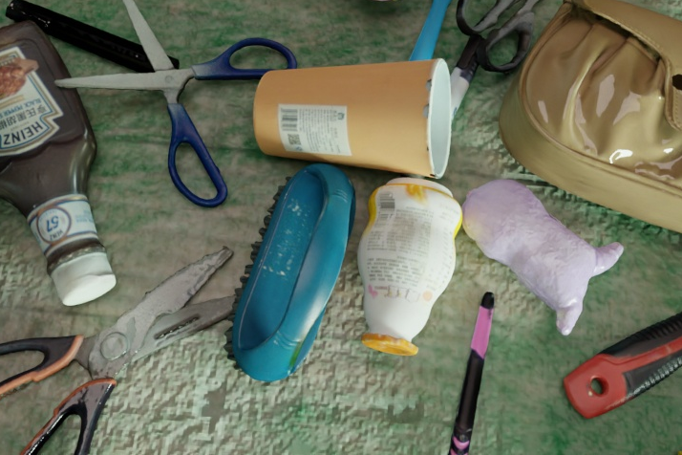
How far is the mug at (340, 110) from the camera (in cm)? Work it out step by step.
Opposite edges: (253, 118), (453, 118)
Physical span parallel to the image plane ≈ 13.4 cm
Span in the image = 453 - 253 = 200 px
Focal length ≈ 880 px
Depth = focal length * physical span / span in the image = 880 * 13.4 / 200 = 59.0 cm
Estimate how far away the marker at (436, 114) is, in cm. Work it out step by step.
Opposite edges: (474, 33), (430, 177)
Physical span parallel to the image plane ≈ 10.9 cm
Span in the image = sqrt((474 - 430)^2 + (177 - 33)^2) = 151 px
Depth = focal length * physical span / span in the image = 880 * 10.9 / 151 = 63.5 cm
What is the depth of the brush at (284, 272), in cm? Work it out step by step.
Opposite edges: (330, 164), (254, 379)
Physical span parallel to the image plane ≈ 14.4 cm
Span in the image = sqrt((330 - 254)^2 + (379 - 164)^2) = 228 px
Depth = focal length * physical span / span in the image = 880 * 14.4 / 228 = 55.6 cm
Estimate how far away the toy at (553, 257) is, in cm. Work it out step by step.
Opposite edges: (462, 205), (588, 288)
Physical span parallel to the image plane ≈ 10.1 cm
Span in the image = sqrt((588 - 462)^2 + (288 - 205)^2) = 151 px
Depth = focal length * physical span / span in the image = 880 * 10.1 / 151 = 58.9 cm
